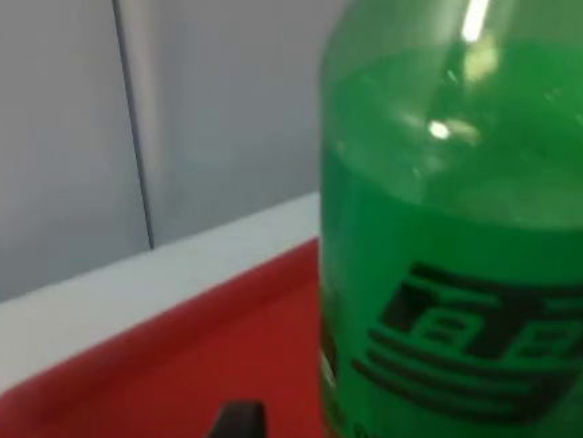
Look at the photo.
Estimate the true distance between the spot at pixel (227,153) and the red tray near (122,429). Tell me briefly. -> My estimate is 16.3 centimetres.
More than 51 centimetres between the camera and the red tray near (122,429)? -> Nope.
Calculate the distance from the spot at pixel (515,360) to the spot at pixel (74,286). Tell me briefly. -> About 25.8 centimetres apart.
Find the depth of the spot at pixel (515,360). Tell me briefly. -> Maybe 12.2 centimetres.
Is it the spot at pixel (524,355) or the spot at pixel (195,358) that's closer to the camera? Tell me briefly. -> The spot at pixel (524,355), it seems.
